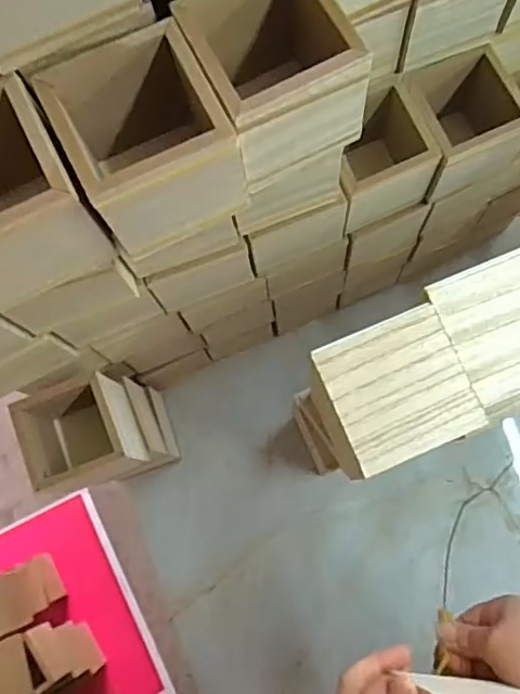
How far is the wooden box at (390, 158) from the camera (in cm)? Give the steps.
Edges: (409, 95), (346, 233)
Physical size ≈ 15.4 cm
Apparent size = √((409 − 346)² + (233 − 95)²) = 152 px
Focal length ≈ 620 px
Distance = focal length × physical size ÷ apparent size = 620 × 15.4 ÷ 152 = 62.8 cm
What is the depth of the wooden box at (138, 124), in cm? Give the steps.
Edges: (101, 46), (195, 234)
Physical size ≈ 13.3 cm
Apparent size = √((195 − 101)² + (234 − 46)²) = 210 px
Distance = focal length × physical size ÷ apparent size = 620 × 13.3 ÷ 210 = 39.3 cm
